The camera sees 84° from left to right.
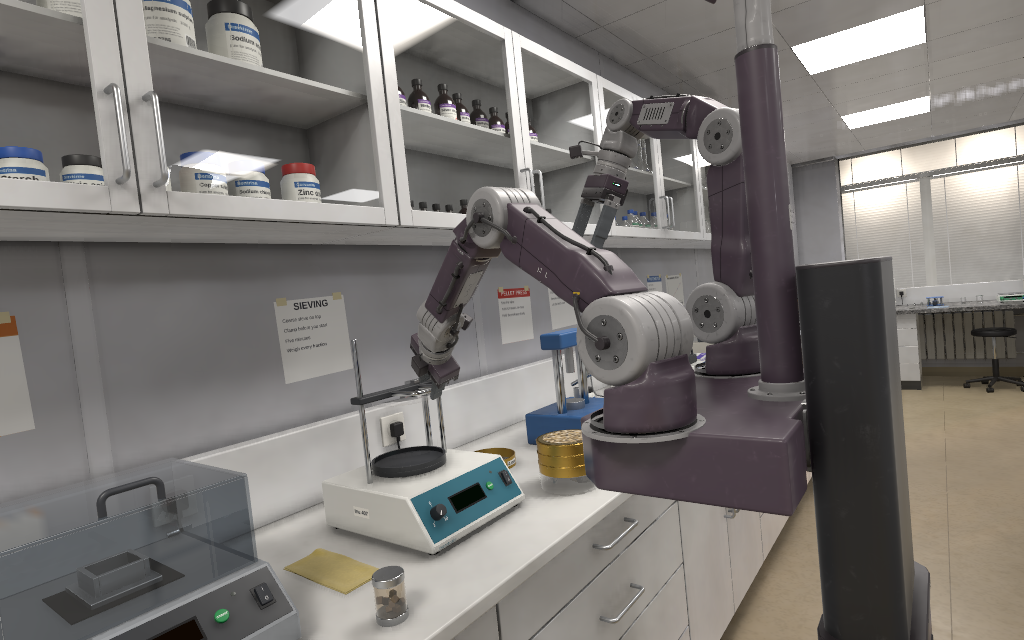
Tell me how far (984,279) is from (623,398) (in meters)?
7.187

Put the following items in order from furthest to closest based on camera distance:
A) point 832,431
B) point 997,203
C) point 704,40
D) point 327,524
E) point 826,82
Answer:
point 997,203 > point 826,82 > point 704,40 > point 327,524 > point 832,431

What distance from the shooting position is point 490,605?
0.929 m

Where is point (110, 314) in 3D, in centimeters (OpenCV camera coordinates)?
(-81.1, -1.1, 114.3)

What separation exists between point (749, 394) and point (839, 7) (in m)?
2.776

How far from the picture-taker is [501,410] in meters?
2.045

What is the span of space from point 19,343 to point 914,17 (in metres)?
3.815

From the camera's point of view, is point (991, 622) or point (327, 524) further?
point (991, 622)

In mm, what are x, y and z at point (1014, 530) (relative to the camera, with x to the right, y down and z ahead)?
(2345, 982, 2642)

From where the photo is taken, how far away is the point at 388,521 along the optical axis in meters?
1.134

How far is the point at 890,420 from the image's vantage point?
609 millimetres

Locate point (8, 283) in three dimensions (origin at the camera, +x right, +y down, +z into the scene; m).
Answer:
(-0.908, -0.066, 1.021)

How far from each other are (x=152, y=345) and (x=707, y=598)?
1754 mm

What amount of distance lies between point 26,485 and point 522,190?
1.038m

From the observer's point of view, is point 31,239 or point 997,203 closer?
point 31,239

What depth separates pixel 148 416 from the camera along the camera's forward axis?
1.188 meters

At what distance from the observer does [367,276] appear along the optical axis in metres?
1.661

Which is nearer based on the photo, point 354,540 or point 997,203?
point 354,540

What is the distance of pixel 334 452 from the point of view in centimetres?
148.3

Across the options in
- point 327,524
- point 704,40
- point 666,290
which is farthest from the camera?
point 666,290

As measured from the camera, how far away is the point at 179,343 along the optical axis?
48.95 inches

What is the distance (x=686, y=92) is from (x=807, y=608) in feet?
9.850

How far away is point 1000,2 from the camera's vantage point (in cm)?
281.0
